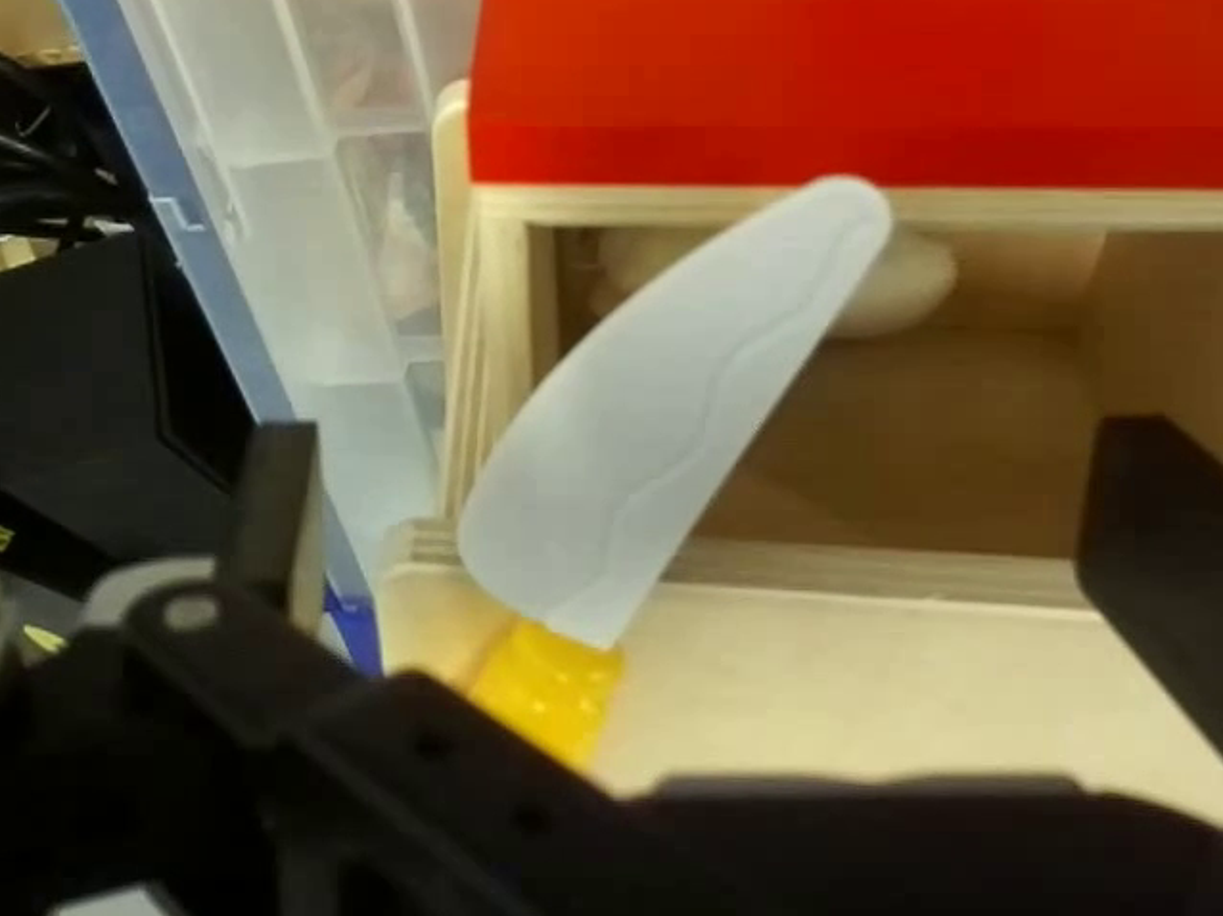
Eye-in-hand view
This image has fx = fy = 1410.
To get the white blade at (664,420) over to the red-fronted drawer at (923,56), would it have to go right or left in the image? right
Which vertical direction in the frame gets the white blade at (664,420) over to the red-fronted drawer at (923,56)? up
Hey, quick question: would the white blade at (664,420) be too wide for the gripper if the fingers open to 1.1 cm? yes
